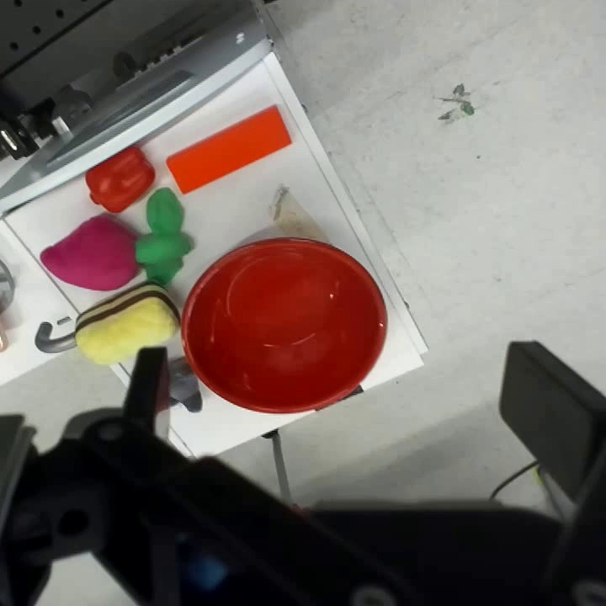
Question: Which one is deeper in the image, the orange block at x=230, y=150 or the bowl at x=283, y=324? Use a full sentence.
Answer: Between the bowl at x=283, y=324 and the orange block at x=230, y=150, the greater distance from the camera belongs to the bowl.

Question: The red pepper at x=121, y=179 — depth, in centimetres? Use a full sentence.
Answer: The red pepper at x=121, y=179 appears at a camera distance of 43.6 centimetres.

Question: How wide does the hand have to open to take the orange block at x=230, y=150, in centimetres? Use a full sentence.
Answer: The width across the orange block at x=230, y=150 works out to 3.1 centimetres.

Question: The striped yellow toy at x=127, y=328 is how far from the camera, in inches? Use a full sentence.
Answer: From the lens, the striped yellow toy at x=127, y=328 is about 19.2 inches away.

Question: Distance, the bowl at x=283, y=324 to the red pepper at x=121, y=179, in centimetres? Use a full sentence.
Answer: In the real scene, the bowl at x=283, y=324 and the red pepper at x=121, y=179 are separated by 19.0 centimetres, point to point.

